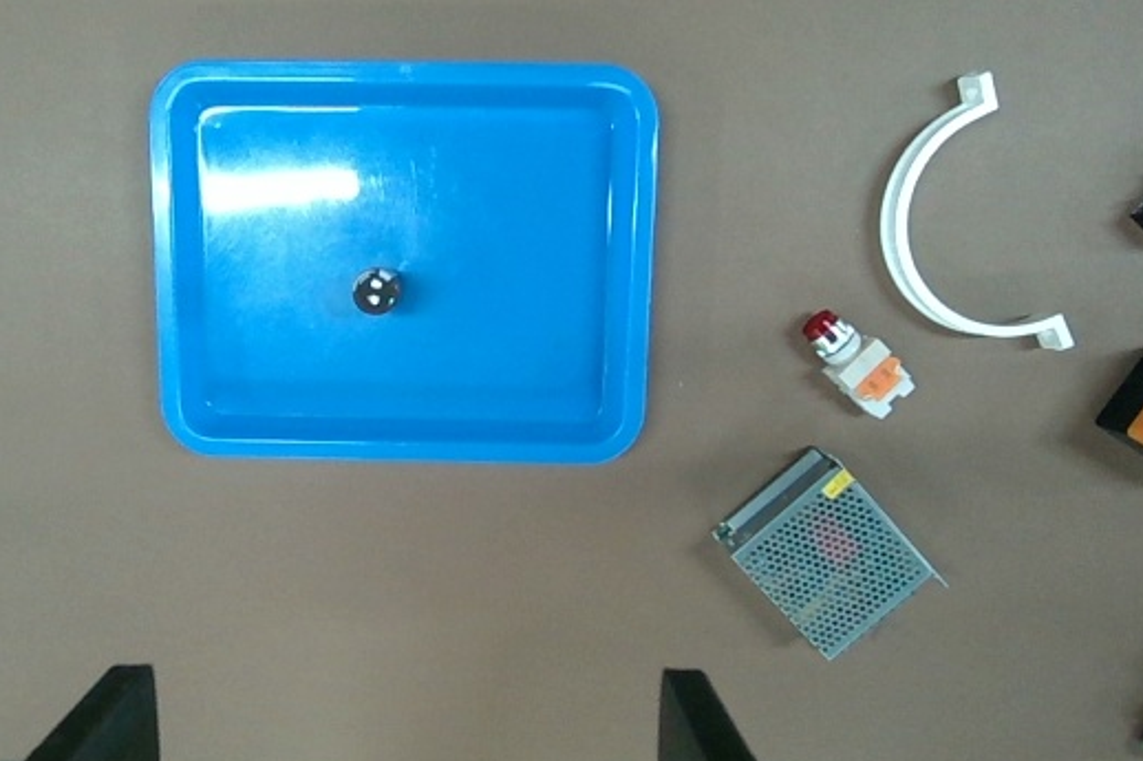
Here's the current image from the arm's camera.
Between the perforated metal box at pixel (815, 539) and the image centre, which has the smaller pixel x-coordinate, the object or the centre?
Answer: the centre
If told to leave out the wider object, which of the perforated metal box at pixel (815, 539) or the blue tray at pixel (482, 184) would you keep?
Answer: the perforated metal box
